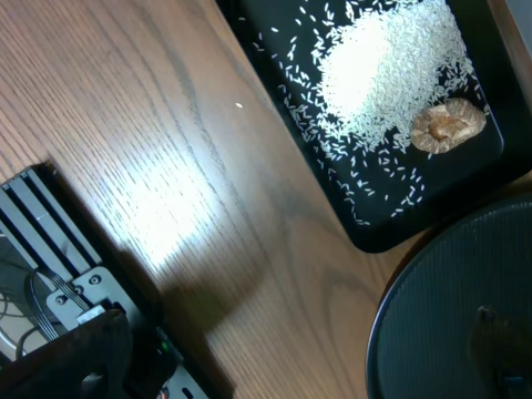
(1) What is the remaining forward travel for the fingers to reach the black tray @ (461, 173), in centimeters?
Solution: Close to 25.4 centimeters.
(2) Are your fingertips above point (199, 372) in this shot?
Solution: Yes.
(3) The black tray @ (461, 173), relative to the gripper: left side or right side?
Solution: Confirmed: right.
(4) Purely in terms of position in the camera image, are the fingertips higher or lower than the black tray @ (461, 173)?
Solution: In the camera image, the fingertips appear lower than the black tray @ (461, 173).
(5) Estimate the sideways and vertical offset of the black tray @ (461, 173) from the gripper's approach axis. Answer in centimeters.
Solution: Shift 15.6 centimeters to the right and 5.8 centimeters down.
